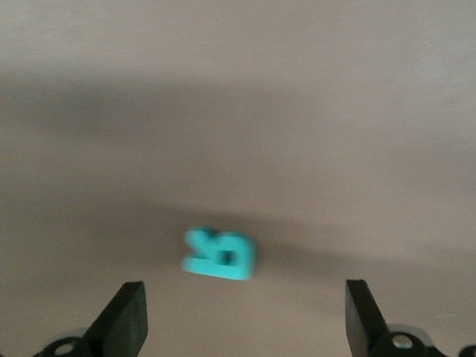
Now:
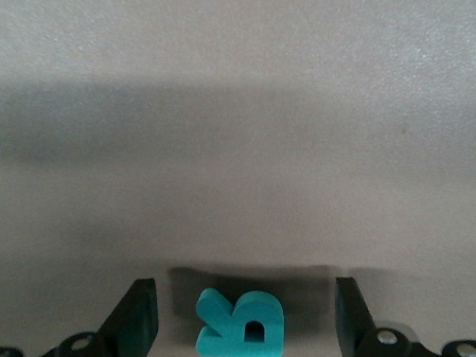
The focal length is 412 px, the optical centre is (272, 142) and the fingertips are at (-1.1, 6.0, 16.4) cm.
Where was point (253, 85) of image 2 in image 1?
[248, 85]
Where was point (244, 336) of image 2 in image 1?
[223, 260]
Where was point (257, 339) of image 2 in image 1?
[232, 260]
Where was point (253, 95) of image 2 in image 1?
[249, 95]
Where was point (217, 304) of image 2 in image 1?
[202, 237]
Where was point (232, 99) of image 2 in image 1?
[228, 96]
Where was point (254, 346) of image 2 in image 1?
[231, 269]
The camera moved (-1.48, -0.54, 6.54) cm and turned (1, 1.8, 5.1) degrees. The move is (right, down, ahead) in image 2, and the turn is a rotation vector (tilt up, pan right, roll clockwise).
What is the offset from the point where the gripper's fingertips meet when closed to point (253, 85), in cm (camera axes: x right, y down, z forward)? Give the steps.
Same point in image 1: (248, 85)
Lens distortion: small
Corrected for the turn = (248, 85) rotated by (-1, -1.8, -5.1) degrees = (230, 95)
Shift in x = 230 − 253 = -23 px
Pixels from centre = 230 − 272 = -42 px
Depth = (focal length × move right − pixels from centre × move ahead) / shift = (412 × (-1.48) − (-42) × 6.54) / (-23) = (-609.76 − (-274.68)) / (-23) = -335.08 / (-23) = 14.6 cm
Right of the camera = (x − centre x) × depth / focal length = (253 − 272) × 14.6 / 412 = -0.7 cm
Down from the camera = (y − centre y) × depth / focal length = (85 − 142) × 14.6 / 412 = -2.0 cm
Offset = (right, down, depth) − fingertips = (-0.7, -2.0, 14.6) − (-1.1, 6.0, 16.4) = (0.4, -8.0, -1.8) cm
Between the fingers? no
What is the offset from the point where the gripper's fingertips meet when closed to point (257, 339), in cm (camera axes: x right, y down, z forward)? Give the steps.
Same point in image 1: (232, 260)
Lens distortion: small
Corrected for the turn = (232, 260) rotated by (-1, -1.8, -5.1) degrees = (230, 272)
Shift in y = 272 − 339 = -67 px
Pixels from centre = 272 − 142 = 130 px
Depth = (focal length × move down − pixels from centre × move ahead) / shift = (412 × (-0.54) − 130 × 6.54) / (-67) = (-222.48 − 850.2) / (-67) = -1072.68 / (-67) = 16.0 cm
Right of the camera = (x − centre x) × depth / focal length = (257 − 272) × 16.0 / 412 = -0.6 cm
Down from the camera = (y − centre y) × depth / focal length = (339 − 142) × 16.0 / 412 = 7.7 cm
Offset = (right, down, depth) − fingertips = (-0.6, 7.7, 16.0) − (-1.1, 6.0, 16.4) = (0.5, 1.7, -0.4) cm
Between the fingers? maybe
